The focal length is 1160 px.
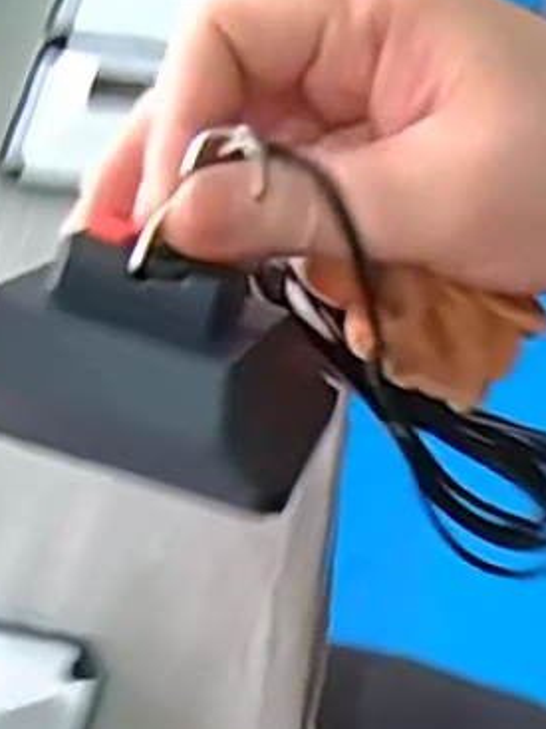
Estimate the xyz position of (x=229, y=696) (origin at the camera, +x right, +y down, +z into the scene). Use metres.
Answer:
(-0.010, 0.080, 0.294)

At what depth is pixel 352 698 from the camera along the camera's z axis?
489 mm

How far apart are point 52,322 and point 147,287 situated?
1.9 cm

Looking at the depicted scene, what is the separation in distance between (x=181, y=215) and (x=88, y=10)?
236 millimetres

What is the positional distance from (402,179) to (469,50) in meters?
0.028

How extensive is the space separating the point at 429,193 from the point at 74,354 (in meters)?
0.070

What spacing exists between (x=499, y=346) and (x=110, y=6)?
0.814 feet

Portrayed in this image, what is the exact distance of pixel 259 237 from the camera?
218mm

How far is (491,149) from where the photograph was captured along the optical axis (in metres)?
0.210

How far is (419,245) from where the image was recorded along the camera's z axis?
0.704 feet

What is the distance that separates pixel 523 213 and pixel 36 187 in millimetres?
209

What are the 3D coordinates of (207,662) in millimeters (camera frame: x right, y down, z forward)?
(-16, 73, 298)

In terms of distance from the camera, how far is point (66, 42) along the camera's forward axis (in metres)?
0.417

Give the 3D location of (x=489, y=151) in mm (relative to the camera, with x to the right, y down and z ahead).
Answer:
(40, -39, 210)

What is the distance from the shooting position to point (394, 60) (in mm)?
216

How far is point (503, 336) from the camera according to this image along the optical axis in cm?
23.5

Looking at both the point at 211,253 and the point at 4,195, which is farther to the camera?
the point at 4,195

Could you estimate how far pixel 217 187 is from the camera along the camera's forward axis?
21.4 centimetres

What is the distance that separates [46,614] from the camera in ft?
0.975

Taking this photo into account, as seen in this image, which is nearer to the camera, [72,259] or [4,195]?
[72,259]
